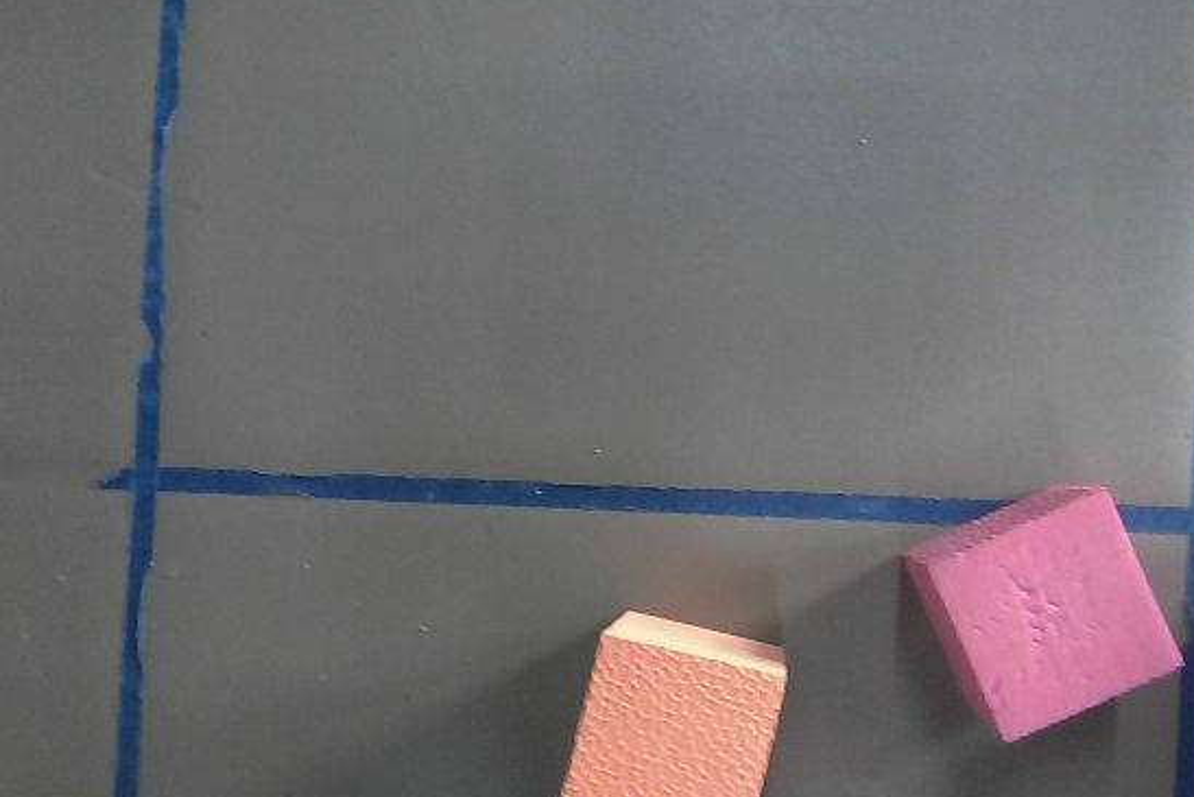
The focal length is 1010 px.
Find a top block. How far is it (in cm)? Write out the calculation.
Location: (677, 732)
Edge pixels: (585, 709), (767, 755)
Apparent span = √((767 − 585)² + (755 − 709)²) = 188 px
Physical span ≈ 5.9 cm
Distance from the camera = focal length × physical span / apparent span = 1010 × 5.9 / 188 = 31.7 cm
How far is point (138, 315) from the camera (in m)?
0.391
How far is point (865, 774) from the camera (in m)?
0.374
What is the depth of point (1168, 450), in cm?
36.8
